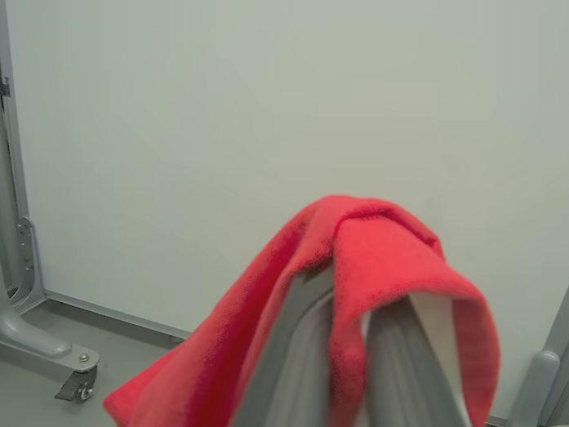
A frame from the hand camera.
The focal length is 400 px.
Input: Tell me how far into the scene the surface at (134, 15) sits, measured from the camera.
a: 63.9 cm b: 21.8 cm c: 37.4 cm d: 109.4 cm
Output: a
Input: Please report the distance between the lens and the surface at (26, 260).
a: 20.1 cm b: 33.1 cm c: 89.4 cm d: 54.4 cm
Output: c
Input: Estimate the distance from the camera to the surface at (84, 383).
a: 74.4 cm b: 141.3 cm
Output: a
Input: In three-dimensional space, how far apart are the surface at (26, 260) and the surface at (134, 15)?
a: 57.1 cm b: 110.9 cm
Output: a
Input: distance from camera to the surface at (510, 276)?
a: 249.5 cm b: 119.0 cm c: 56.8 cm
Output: c
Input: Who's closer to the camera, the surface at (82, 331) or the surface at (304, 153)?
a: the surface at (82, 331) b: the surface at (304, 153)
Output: b
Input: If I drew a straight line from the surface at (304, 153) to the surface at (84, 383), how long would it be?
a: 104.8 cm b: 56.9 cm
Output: b
